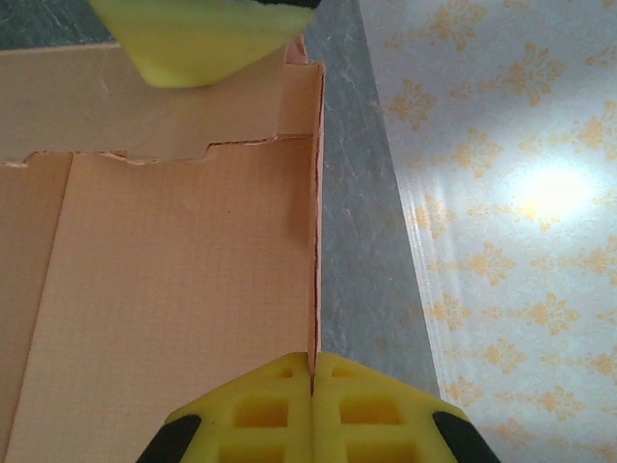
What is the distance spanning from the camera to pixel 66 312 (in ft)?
0.426

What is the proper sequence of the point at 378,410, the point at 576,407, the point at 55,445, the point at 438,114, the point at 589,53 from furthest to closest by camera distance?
the point at 576,407 > the point at 438,114 > the point at 589,53 > the point at 55,445 > the point at 378,410

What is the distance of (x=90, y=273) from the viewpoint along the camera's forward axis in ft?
0.436

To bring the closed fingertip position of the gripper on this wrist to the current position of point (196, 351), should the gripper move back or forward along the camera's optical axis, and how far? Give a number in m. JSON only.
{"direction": "forward", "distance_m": 0.030}

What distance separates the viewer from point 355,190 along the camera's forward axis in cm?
37.6

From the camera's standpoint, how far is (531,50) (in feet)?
1.218

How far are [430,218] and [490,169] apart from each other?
9.4 cm

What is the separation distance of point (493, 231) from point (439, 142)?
0.416 feet

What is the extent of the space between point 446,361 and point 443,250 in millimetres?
185

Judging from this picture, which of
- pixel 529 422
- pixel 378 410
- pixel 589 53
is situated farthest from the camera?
pixel 529 422

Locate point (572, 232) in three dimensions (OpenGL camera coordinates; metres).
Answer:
(0.291, -0.005, -0.418)

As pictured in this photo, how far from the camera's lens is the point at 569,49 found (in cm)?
35.8

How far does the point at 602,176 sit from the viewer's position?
1.264 feet

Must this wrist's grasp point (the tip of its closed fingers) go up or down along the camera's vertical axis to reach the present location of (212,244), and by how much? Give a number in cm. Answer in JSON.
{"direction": "up", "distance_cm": 3.0}

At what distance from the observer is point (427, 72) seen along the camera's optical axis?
0.421m

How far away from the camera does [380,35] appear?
42.7cm

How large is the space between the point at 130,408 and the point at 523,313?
490 millimetres

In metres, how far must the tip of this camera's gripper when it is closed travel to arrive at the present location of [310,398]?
0.025

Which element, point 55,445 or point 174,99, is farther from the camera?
point 55,445

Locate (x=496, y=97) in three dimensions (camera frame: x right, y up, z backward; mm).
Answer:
(197, 140, -401)

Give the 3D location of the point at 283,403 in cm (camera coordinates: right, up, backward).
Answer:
(-0.5, -3.3, -7.0)

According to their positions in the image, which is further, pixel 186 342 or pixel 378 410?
pixel 186 342

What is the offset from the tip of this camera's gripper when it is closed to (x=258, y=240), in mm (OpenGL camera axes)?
(-18, 31, -34)

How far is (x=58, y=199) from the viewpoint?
5.42 inches

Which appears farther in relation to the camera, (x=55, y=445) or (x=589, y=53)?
(x=589, y=53)

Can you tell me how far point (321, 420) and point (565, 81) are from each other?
0.433m
